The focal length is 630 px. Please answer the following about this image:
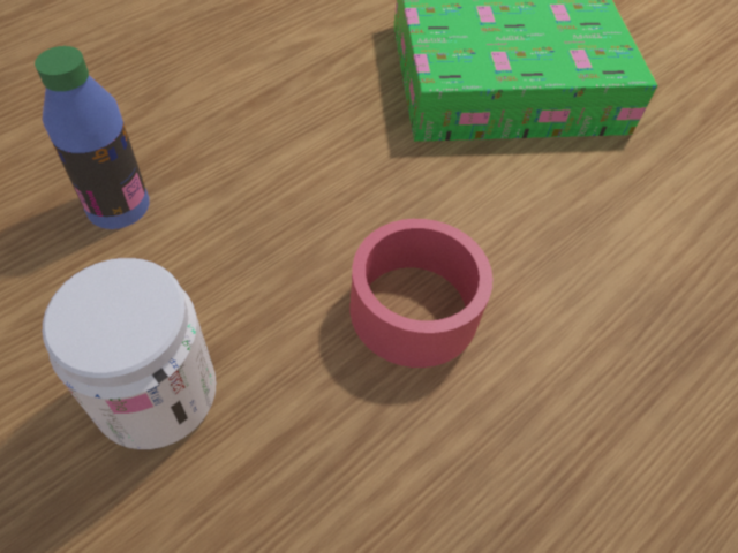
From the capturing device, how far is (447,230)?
44.3 cm

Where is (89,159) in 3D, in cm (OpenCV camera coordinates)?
(-19.6, -8.2, 42.6)

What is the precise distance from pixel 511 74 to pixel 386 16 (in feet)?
0.65

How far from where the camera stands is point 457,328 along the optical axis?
15.73 inches

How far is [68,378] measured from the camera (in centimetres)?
32.2

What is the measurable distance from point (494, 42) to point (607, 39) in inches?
3.95

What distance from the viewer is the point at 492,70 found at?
537mm

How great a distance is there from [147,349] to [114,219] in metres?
0.20

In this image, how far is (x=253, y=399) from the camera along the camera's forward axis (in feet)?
1.35

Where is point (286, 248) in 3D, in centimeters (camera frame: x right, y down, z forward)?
(-6.5, -2.2, 48.6)

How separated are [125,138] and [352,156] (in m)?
0.19

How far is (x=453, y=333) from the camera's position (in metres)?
0.40

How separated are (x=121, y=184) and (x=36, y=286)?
99 mm

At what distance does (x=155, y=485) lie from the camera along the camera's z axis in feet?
1.24

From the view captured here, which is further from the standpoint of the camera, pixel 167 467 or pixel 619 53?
pixel 619 53

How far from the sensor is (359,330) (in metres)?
0.44

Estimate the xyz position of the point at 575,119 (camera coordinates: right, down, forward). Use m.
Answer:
(0.179, -0.136, 0.558)

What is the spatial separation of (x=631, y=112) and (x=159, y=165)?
40.9 centimetres

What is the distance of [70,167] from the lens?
0.43 metres
